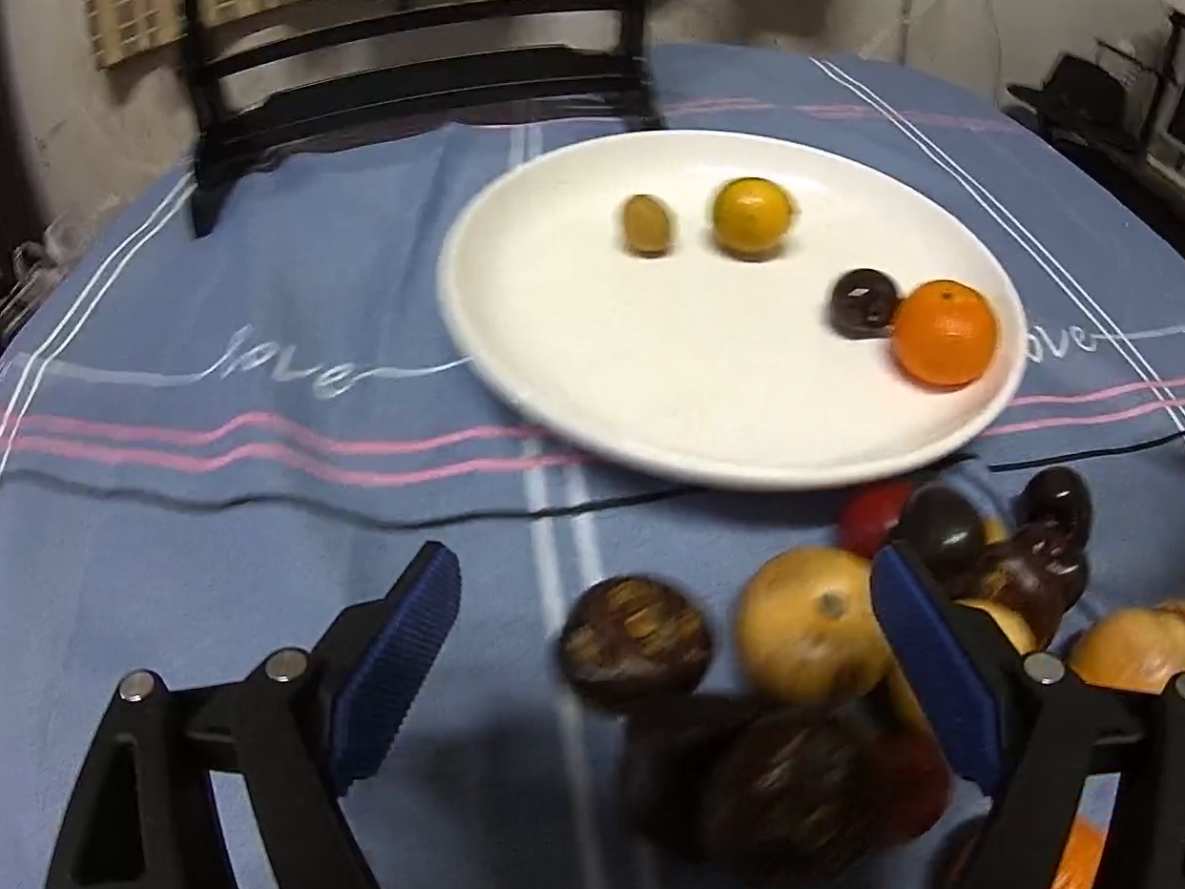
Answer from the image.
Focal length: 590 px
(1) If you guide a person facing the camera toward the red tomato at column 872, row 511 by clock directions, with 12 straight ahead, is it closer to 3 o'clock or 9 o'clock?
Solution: 9 o'clock
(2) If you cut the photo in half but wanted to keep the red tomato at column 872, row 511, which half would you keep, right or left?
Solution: right
